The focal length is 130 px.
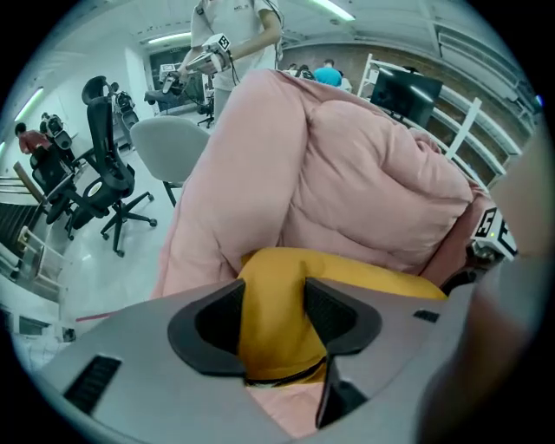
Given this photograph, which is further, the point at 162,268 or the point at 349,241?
the point at 349,241

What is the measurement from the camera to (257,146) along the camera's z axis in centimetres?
15.2

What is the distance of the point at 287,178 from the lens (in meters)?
0.18

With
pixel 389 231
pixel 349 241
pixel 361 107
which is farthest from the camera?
pixel 349 241

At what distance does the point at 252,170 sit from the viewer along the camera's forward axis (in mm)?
160

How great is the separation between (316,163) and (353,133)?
6.9 cm

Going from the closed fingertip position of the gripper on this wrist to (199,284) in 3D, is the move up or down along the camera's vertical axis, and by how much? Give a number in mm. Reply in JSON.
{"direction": "down", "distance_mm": 47}

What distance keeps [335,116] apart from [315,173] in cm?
9.2

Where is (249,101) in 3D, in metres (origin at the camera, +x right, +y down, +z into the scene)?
(-0.033, -0.150, 0.137)

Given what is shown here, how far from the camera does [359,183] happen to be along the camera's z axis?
0.541 feet

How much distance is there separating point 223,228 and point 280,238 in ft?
0.42

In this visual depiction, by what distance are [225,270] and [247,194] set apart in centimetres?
13.1

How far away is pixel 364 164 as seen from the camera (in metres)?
0.15

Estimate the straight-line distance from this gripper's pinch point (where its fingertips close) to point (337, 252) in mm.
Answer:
175

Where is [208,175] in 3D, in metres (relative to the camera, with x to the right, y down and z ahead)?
(-0.083, -0.051, 0.150)

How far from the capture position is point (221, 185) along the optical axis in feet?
0.50

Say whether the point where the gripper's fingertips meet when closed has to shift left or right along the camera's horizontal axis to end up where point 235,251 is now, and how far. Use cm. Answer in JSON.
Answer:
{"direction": "left", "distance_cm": 7.0}

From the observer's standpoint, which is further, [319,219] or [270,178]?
[319,219]

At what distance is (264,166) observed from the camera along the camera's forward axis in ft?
0.54

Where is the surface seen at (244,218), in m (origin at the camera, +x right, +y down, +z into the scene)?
(-0.041, 0.003, 0.177)

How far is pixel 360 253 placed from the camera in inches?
9.06

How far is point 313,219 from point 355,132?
153 millimetres

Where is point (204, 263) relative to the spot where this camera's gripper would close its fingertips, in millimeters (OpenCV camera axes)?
(-111, 15, 61)

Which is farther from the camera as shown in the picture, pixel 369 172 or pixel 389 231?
pixel 389 231

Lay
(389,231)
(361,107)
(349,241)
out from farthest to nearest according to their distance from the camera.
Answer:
(349,241) → (389,231) → (361,107)

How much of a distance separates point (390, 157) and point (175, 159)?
0.56 metres

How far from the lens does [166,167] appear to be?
393 millimetres
